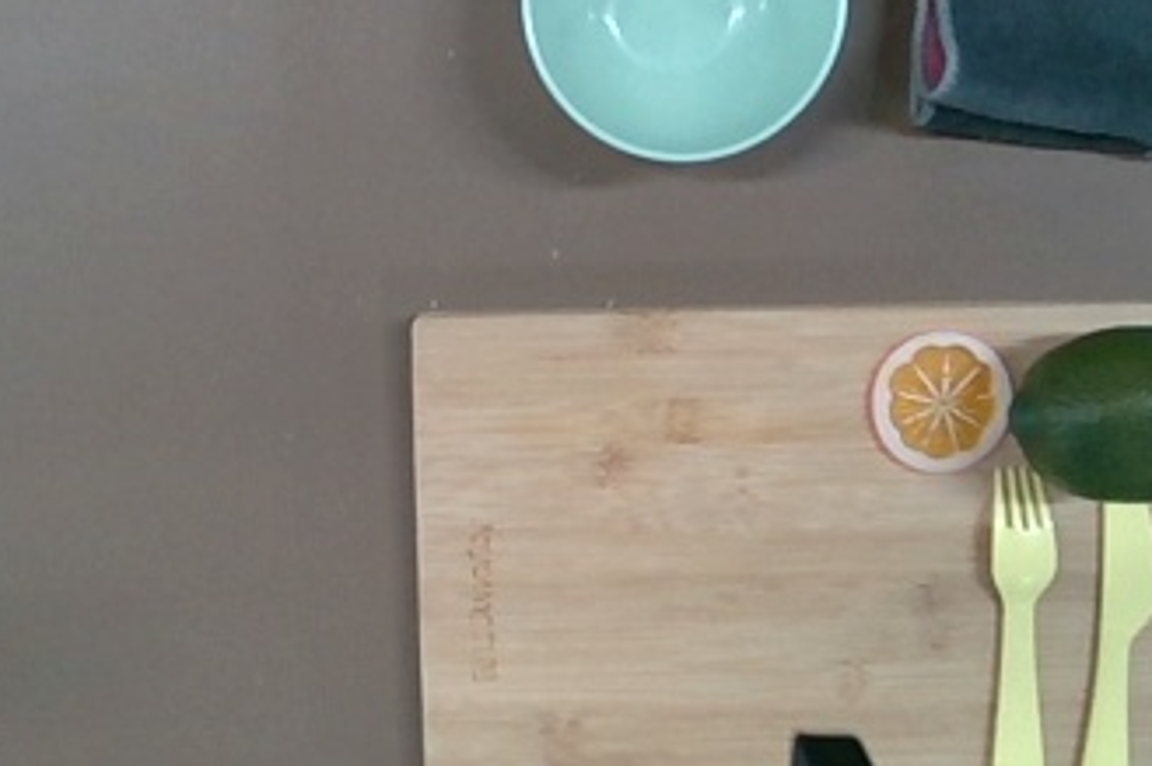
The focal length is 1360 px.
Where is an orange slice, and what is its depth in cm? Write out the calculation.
Position in the image: (947, 386)
Endpoints: (940, 334), (940, 470)
Span in the image = 470 - 334 = 136 px
Physical span ≈ 5.6 cm
Distance from the camera = focal length · physical span / span in the image = 1360 · 5.6 / 136 = 56.0 cm
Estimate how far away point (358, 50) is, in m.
0.560
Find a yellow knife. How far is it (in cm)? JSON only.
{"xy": [1125, 536], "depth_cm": 55.0}
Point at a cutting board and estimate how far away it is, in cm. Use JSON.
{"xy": [681, 561], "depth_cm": 56.1}
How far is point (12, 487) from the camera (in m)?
0.585
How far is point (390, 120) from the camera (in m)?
0.562
